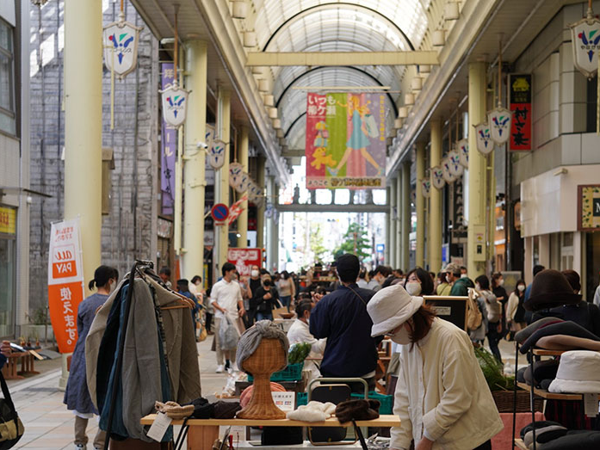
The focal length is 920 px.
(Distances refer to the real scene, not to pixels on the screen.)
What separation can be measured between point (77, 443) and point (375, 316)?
4.28 metres

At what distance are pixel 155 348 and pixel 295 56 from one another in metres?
22.0

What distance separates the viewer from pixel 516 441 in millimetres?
5110

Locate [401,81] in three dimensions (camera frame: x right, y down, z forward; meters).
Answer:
(4.82, -6.82, 43.46)

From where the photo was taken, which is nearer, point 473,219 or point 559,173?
point 559,173

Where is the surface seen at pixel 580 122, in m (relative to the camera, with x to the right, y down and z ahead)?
(5.84, -2.13, 19.11)

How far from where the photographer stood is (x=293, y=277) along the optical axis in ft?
116

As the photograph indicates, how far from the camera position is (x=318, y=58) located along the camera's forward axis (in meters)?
27.1

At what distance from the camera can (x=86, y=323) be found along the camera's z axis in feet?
24.5

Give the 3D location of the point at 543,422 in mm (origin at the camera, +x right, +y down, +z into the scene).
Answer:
(1324, 1072, 4990)

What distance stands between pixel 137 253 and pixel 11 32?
23.2ft

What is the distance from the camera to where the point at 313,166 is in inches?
1205

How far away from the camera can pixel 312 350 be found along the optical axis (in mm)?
8759

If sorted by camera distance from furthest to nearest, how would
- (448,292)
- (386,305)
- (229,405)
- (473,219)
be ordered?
(473,219)
(448,292)
(229,405)
(386,305)

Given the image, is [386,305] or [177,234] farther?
[177,234]

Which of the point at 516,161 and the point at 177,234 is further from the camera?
the point at 516,161

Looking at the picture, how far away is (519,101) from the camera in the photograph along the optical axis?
2215cm

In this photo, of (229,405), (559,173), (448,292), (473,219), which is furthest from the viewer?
(473,219)

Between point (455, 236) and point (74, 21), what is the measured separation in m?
19.7

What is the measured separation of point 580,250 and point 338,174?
43.0 ft

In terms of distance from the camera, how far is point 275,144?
47490 millimetres

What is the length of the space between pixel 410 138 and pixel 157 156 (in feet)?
56.4

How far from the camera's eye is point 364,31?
138ft
